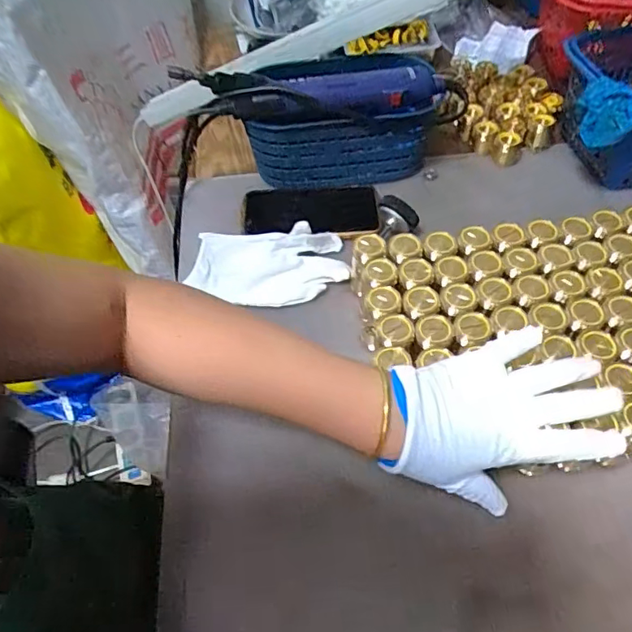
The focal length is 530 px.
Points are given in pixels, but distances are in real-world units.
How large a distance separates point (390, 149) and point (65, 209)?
53.2 centimetres

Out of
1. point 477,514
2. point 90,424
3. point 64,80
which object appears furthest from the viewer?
point 90,424

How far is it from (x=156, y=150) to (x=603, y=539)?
2.628 ft

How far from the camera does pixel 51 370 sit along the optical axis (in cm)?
32.9

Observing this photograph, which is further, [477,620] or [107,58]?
[107,58]

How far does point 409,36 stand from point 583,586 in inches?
28.03

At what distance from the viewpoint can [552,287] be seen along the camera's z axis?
1.488ft

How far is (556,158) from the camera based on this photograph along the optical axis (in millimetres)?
635

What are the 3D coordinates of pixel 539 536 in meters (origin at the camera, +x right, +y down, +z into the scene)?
(0.167, 0.164, 0.391)

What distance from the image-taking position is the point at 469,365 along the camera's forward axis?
37.2 centimetres

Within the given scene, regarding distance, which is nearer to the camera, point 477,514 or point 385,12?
point 477,514

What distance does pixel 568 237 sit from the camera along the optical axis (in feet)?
1.586

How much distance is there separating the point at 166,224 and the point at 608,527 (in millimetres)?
723

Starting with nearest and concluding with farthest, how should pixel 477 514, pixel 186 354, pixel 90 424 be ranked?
pixel 186 354
pixel 477 514
pixel 90 424

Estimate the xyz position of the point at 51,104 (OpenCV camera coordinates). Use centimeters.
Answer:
(-33.2, -26.6, 66.0)

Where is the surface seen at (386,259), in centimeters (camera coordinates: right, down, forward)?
(6.3, -5.1, 47.5)

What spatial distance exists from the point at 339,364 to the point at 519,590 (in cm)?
20.8

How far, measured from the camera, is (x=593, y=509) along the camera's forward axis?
1.315ft

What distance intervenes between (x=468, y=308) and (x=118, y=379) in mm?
857

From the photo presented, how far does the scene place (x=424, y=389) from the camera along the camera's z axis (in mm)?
344

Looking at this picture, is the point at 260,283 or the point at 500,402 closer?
the point at 500,402

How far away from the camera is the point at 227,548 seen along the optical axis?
39.3cm

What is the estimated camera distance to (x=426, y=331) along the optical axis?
16.95 inches
